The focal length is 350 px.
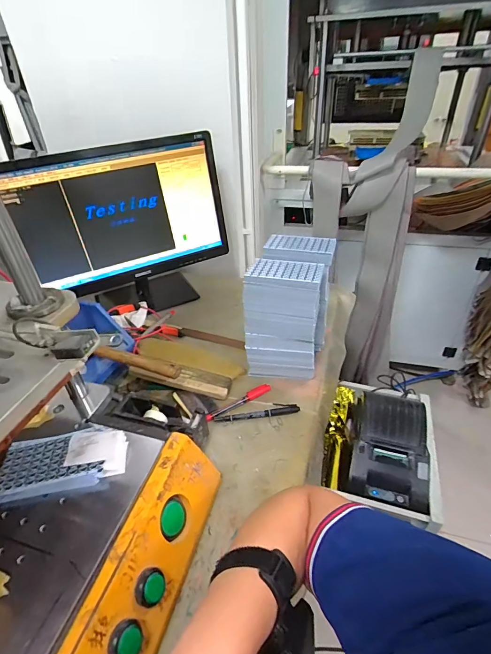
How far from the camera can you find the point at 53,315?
42.3cm

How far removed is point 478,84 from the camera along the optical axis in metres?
1.385

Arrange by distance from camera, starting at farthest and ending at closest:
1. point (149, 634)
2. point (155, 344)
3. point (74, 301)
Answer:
point (155, 344), point (74, 301), point (149, 634)

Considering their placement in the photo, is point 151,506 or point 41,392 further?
point 151,506

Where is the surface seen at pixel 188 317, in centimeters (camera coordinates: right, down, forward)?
(-13.9, -2.4, 86.4)

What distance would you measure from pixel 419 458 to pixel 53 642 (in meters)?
0.584

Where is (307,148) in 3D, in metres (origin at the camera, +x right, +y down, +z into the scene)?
(0.304, -0.870, 1.719)

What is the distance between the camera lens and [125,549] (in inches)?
13.75

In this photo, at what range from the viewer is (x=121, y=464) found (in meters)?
0.424

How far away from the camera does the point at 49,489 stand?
1.298ft

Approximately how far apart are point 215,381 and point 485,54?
125.7cm

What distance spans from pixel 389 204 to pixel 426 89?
1.063ft

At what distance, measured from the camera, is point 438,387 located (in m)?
1.576

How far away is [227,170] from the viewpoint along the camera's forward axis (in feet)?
2.814

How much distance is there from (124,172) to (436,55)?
0.991 meters

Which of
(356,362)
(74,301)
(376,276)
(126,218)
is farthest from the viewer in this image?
(356,362)

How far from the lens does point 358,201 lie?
98.1 centimetres

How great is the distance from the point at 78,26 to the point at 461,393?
5.893 feet

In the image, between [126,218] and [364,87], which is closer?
[126,218]

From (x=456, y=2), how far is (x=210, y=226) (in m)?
1.081

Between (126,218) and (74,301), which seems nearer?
(74,301)

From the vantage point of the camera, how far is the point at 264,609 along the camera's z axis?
256 millimetres

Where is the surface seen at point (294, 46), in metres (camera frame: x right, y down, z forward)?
(0.222, -1.271, 1.595)
